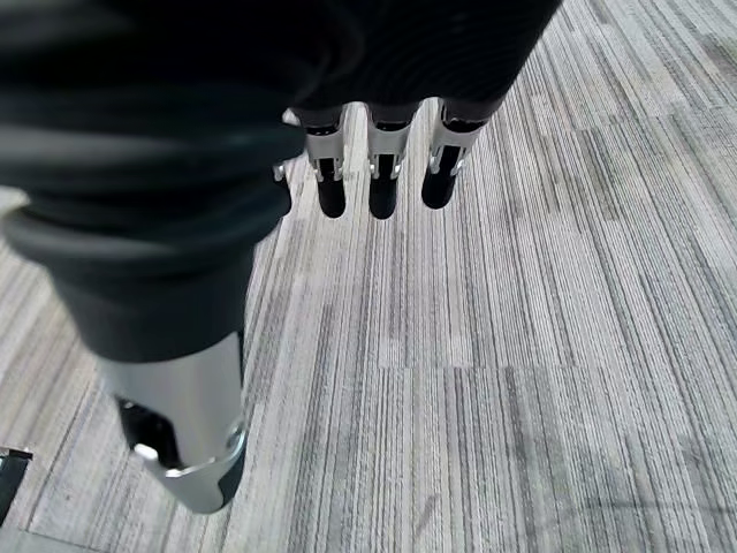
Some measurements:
Q: Range to point (236, 281) (cm)? Digits only.
A: 7
Q: Distance of point (152, 419) from the lens (cm)? Digits only.
A: 7
Q: Say the depth of point (615, 524). In cm, please. Digits only.
A: 37
Q: Determine the distance from point (434, 78) to point (589, 398). In cm, please. Digits only.
A: 48
